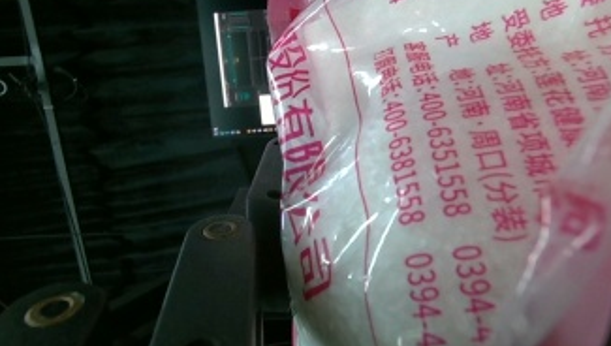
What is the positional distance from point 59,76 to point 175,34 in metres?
0.995

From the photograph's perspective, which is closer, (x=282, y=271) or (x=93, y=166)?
(x=282, y=271)

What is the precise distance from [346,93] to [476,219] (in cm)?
4.2

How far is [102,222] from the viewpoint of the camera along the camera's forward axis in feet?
11.470

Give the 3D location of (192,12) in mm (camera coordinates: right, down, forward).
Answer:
(-812, -1168, 3007)

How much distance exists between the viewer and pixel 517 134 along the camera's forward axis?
73 millimetres

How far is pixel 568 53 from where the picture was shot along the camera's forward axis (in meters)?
0.077

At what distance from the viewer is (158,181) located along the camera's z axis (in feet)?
10.957

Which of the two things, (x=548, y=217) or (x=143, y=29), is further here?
(x=143, y=29)

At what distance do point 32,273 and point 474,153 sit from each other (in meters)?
4.364

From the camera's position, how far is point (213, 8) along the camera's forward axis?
8.590 feet

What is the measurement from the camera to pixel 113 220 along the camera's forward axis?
346.6 centimetres

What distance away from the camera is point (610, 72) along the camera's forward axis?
0.236ft

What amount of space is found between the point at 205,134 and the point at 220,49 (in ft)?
2.361

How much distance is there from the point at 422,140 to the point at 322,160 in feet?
0.078

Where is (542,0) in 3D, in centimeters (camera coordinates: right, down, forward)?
(5.0, -3.7, 8.2)

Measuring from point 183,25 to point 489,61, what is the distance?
325.2cm

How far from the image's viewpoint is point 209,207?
3.291 metres

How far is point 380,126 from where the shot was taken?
83 mm

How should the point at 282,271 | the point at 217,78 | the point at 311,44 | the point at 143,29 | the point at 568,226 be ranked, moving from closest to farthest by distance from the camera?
the point at 568,226 < the point at 282,271 < the point at 311,44 < the point at 217,78 < the point at 143,29

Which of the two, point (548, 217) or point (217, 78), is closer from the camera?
point (548, 217)

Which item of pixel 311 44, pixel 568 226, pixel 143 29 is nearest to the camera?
pixel 568 226

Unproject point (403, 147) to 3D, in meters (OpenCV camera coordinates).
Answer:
(0.019, -0.005, 0.078)
